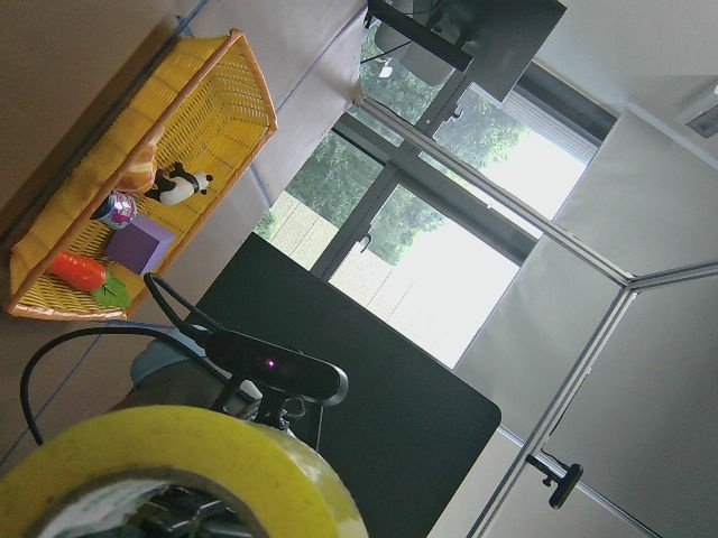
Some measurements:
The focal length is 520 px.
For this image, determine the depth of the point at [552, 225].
approximately 149.9 cm

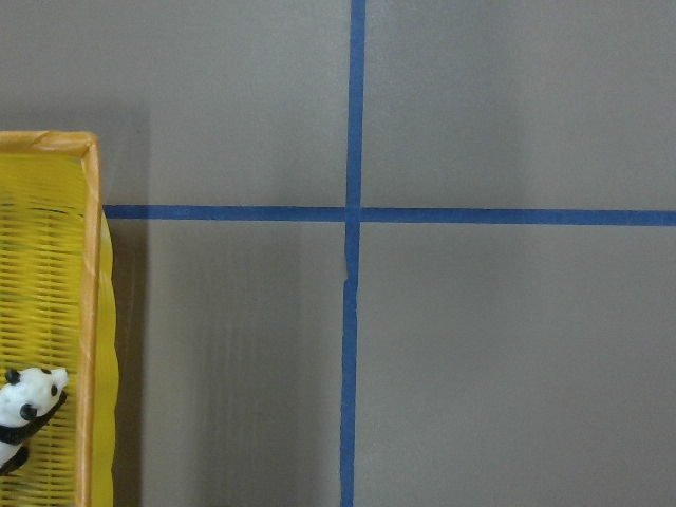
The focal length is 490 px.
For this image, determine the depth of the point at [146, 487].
approximately 34.1 cm

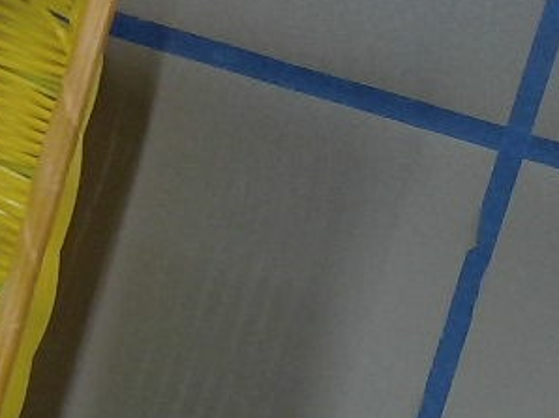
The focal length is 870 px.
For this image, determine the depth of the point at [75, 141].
approximately 29.6 cm

